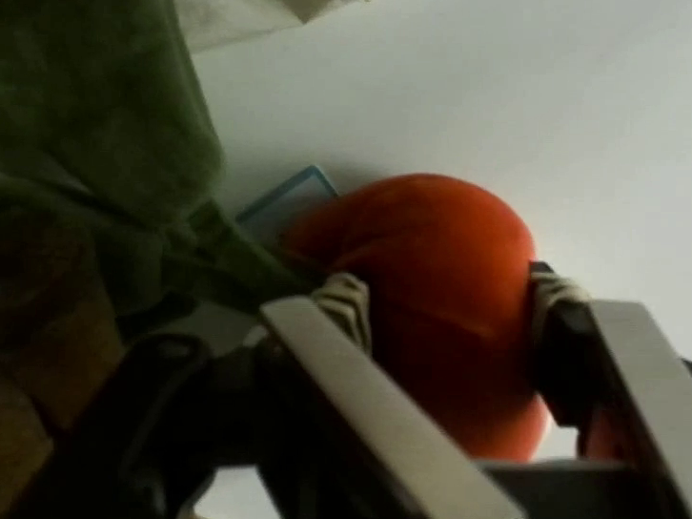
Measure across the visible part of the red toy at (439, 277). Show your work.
True size ≈ 6.5 cm
Edges: (367, 186), (546, 410)
Size in pixels = sqrt((546 - 367)^2 + (410 - 186)^2) = 287 px
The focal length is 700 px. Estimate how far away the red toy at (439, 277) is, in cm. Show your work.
Depth = focal length * true size / size in pixels = 700 * 6.5 / 287 = 15.9 cm
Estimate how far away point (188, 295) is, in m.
0.188
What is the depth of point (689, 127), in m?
0.184
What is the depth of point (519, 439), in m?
0.149
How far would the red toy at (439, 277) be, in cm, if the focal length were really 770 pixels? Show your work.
Depth = focal length * true size / size in pixels = 770 * 6.5 / 287 = 17.4 cm
